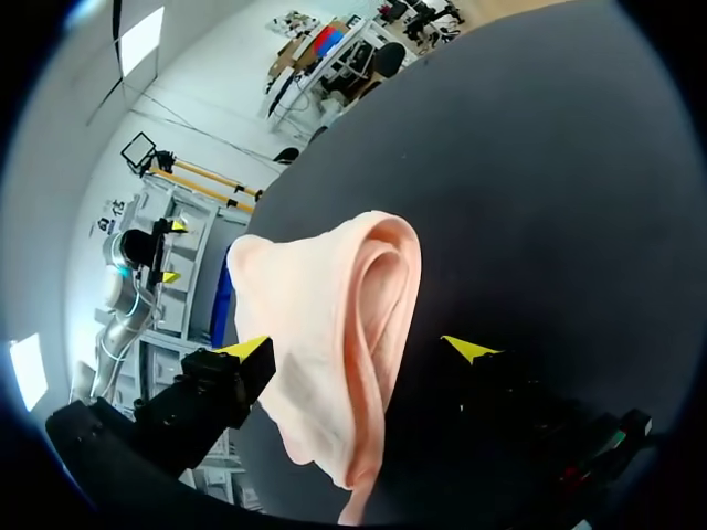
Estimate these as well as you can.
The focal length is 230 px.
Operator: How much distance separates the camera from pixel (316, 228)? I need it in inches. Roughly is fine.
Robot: 10 inches
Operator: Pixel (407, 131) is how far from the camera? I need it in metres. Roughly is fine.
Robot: 0.17 metres
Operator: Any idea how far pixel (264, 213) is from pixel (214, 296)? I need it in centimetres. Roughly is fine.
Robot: 189 centimetres
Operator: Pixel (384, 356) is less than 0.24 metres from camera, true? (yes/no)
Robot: Yes
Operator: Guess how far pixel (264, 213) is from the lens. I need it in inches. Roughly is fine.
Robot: 21 inches
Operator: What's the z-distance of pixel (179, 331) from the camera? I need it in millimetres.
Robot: 1411 millimetres
